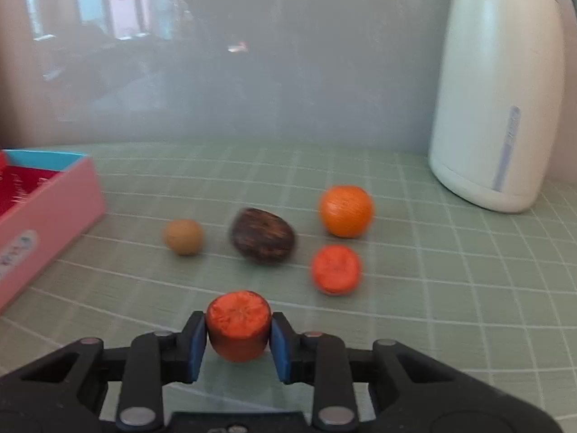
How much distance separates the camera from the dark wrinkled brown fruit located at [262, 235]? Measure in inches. 8.5 in
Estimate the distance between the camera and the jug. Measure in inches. 8.3 in
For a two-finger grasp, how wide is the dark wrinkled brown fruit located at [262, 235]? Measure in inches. 1.7 in
